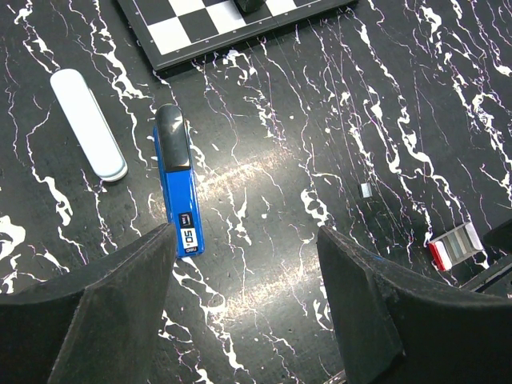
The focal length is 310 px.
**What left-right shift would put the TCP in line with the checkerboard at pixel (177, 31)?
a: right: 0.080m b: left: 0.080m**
b

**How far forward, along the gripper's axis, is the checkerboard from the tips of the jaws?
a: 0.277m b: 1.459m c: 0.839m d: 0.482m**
a

